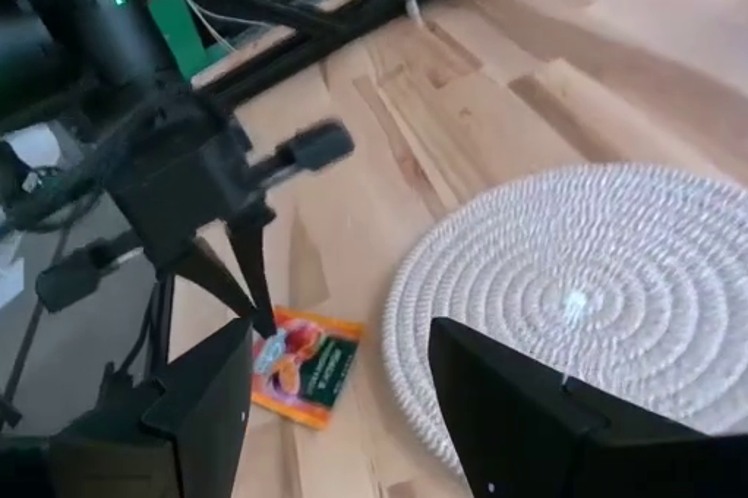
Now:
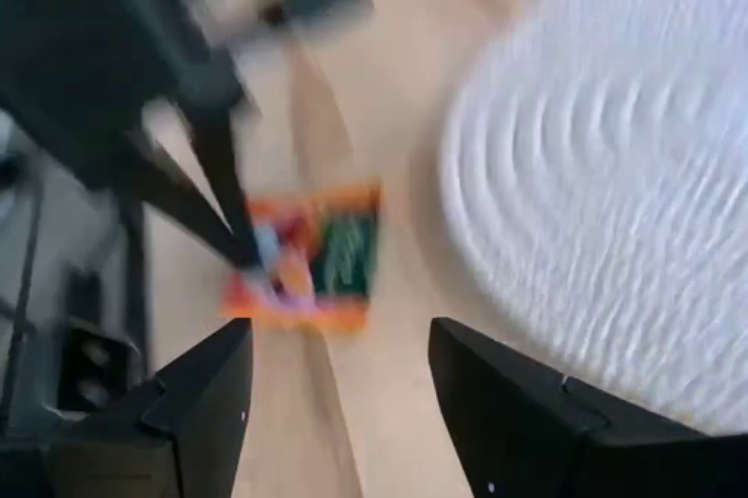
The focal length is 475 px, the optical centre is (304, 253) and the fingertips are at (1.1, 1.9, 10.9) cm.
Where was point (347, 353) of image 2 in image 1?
[310, 449]
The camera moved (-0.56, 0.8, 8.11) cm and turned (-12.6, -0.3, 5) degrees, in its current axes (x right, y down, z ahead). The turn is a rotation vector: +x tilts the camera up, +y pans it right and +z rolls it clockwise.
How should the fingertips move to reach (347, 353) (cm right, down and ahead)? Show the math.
Match in image 1: (310, 449)
Lens distortion: small
Corrected for the turn = (310, 449) rotated by (12.6, 0.3, -5) degrees = (324, 334)
Shift in x = 324 - 347 = -23 px
Pixels from centre = 324 - 304 = 20 px
Depth = (focal length * move right - pixels from centre * move ahead) / shift = (475 * (-0.56) - 20 * 8.11) / (-23) = (-266 - 162.2) / (-23) = -428.2 / (-23) = 18.6 cm
Right of the camera = (x - centre x) * depth / focal length = (347 - 304) * 18.6 / 475 = 1.7 cm
Down from the camera = (y - centre y) * depth / focal length = (353 - 253) * 18.6 / 475 = 3.9 cm
Offset = (right, down, depth) - fingertips = (1.7, 3.9, 18.6) - (1.1, 1.9, 10.9) = (0.6, 2.0, 7.7) cm
Would the fingertips close on that exact spot? no
